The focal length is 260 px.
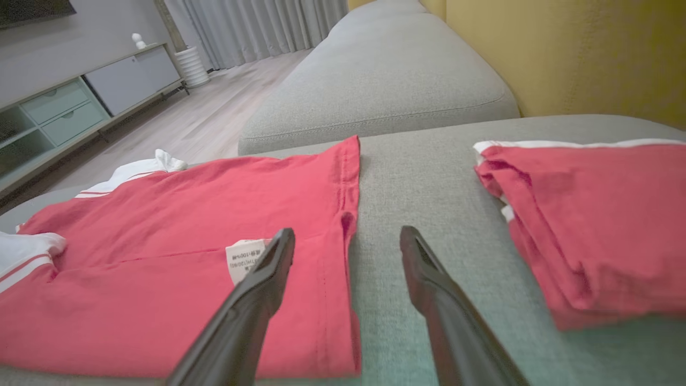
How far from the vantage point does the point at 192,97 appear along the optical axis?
2.52 meters

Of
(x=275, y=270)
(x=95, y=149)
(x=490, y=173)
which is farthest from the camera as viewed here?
(x=95, y=149)

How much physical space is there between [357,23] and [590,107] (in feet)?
4.21

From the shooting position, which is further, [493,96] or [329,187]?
[493,96]

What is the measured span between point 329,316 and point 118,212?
0.946ft

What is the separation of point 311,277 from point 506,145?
17.0 centimetres

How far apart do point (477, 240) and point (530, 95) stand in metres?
0.41

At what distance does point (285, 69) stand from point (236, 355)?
9.547 feet

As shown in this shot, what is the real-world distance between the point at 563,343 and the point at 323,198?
174mm

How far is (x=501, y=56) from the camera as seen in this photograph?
0.53m

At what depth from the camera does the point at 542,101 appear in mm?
410

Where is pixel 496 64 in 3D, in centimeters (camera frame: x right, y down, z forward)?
(33.1, -32.6, 56.2)

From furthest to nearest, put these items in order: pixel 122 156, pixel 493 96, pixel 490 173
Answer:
pixel 122 156, pixel 493 96, pixel 490 173

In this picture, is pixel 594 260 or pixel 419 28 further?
pixel 419 28

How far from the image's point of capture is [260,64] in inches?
121.28

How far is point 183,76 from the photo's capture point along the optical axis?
2590mm

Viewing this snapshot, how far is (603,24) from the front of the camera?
30.1 cm

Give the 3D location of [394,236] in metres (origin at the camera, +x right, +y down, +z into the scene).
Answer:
(0.035, 0.015, 0.184)

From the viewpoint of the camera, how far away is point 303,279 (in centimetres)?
15.6

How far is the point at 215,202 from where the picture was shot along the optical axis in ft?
0.82

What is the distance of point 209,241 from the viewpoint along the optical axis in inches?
8.25

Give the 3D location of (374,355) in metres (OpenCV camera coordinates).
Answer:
(0.016, 0.071, 0.131)

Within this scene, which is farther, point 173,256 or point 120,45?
point 120,45
